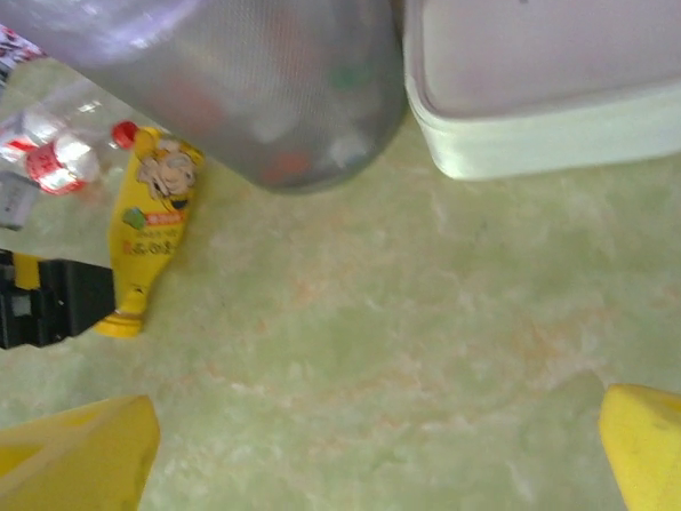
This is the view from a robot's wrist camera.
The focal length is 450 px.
Operator: When adding a border on one side to centre the bin located at (229, 66), which side gets the border, right or left?
Robot: Left.
Operator: To spot the bin located at (229, 66) near the end of an edge-to-edge sweep of the photo, should the sweep begin at the left or right edge?
Robot: Right.
